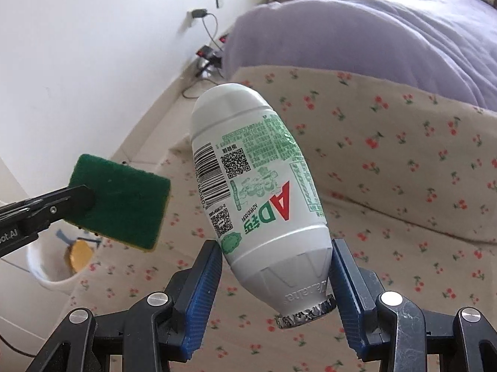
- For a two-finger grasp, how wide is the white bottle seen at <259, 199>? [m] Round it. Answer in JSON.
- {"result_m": 0.04}
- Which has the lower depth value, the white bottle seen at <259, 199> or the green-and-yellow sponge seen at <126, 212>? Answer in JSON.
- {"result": "white bottle"}
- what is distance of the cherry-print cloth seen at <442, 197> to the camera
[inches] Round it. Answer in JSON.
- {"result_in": 10}
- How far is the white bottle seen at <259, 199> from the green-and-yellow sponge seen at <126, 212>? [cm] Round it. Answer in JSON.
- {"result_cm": 14}
